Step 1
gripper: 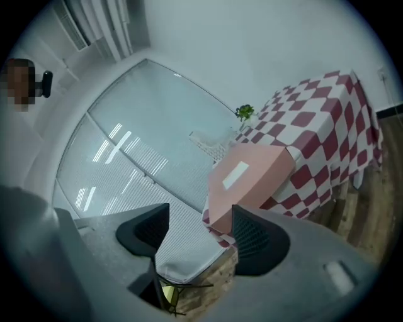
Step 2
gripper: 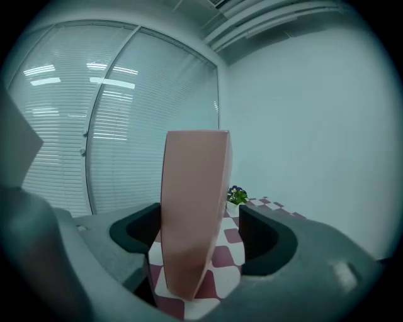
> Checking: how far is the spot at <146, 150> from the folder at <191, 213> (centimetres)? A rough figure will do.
about 64cm
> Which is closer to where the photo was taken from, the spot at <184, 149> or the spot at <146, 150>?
the spot at <184, 149>
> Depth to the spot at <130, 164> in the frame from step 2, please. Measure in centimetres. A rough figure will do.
about 52cm
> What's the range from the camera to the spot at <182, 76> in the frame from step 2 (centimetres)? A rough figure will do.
about 72cm
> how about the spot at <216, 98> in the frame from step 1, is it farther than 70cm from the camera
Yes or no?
yes
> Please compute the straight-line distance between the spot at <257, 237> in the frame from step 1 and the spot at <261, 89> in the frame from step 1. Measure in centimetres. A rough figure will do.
about 98cm
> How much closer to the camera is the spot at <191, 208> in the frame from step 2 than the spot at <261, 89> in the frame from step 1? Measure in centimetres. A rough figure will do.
55cm
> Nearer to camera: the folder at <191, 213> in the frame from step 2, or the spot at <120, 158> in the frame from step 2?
the folder at <191, 213> in the frame from step 2
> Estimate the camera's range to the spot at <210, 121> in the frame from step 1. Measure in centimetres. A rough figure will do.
about 95cm
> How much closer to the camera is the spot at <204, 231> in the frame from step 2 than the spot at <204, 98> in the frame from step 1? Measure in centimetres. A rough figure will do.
90cm
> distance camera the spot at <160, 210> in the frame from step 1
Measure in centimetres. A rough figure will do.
about 7cm
